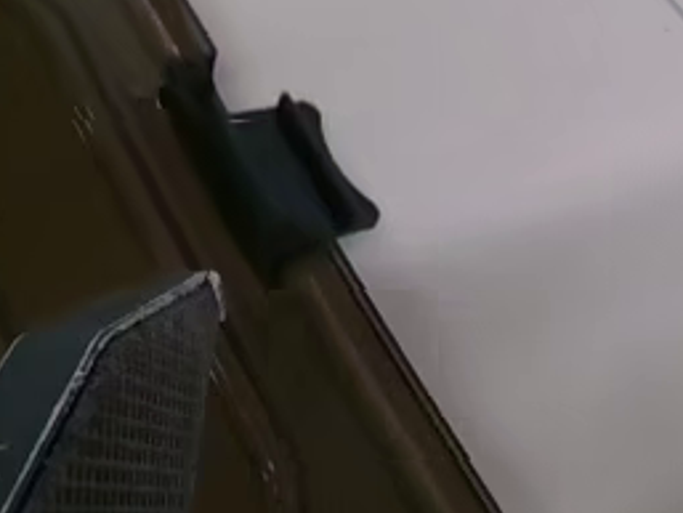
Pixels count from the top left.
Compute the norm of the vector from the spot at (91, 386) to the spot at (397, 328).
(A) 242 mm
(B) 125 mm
B
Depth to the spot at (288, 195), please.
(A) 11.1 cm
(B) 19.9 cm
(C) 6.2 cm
B
